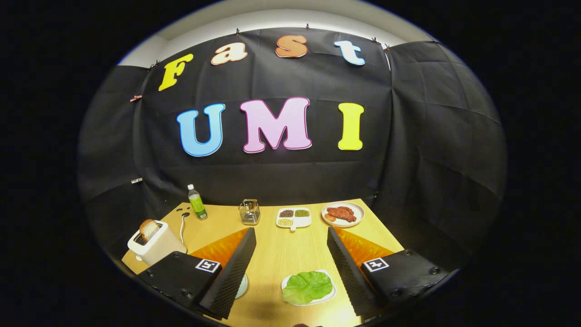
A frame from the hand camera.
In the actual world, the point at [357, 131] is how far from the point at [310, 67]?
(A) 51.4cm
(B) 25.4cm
A
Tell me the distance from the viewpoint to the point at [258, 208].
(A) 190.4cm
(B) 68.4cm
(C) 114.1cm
B
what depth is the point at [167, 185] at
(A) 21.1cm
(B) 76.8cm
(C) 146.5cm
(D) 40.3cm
B
